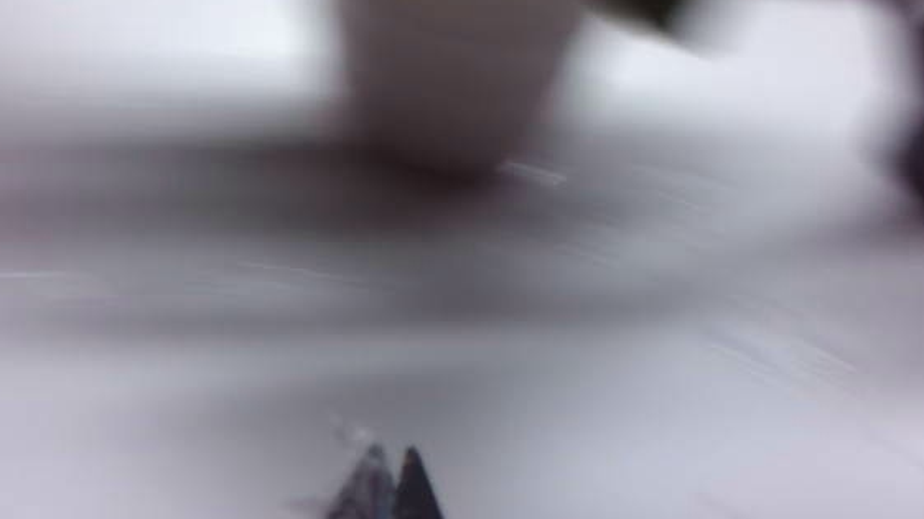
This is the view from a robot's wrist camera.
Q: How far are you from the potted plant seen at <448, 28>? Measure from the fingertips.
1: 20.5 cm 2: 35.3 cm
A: 1: 20.5 cm
